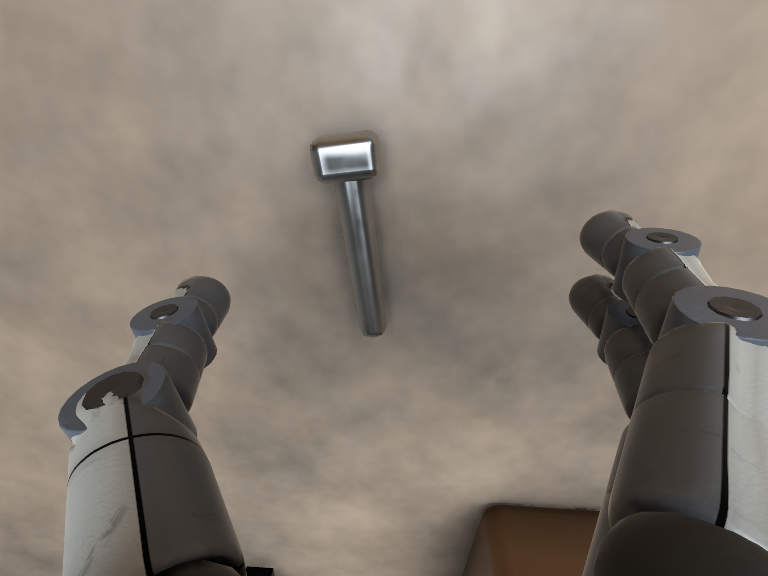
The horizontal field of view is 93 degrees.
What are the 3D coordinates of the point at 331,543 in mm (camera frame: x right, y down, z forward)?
(-55, 266, 379)

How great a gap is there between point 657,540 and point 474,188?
0.183m

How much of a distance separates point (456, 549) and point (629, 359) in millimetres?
381

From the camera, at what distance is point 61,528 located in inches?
14.99

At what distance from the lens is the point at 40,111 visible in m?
0.187

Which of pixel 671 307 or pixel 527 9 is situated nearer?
pixel 671 307

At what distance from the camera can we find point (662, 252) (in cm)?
8.6

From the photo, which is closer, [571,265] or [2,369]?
[571,265]

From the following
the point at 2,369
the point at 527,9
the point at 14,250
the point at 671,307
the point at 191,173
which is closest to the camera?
the point at 671,307

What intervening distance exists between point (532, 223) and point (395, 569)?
403 mm

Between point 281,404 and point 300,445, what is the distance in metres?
0.048

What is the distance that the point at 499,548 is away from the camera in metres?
0.300

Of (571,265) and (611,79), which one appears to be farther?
(571,265)

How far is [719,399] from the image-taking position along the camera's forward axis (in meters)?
0.048

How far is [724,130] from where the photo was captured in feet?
0.596

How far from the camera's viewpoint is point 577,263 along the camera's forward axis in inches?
8.61

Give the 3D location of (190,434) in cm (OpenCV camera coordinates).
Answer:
(-3.9, 2.9, 7.3)

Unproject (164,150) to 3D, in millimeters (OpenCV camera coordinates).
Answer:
(-117, -73, 194)

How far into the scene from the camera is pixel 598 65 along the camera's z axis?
6.69 inches

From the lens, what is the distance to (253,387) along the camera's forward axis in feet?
0.904

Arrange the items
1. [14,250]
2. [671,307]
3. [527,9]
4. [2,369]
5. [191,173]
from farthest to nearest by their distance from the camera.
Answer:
[2,369] > [14,250] > [191,173] > [527,9] > [671,307]

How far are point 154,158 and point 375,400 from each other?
21.1 cm

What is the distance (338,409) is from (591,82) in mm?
260
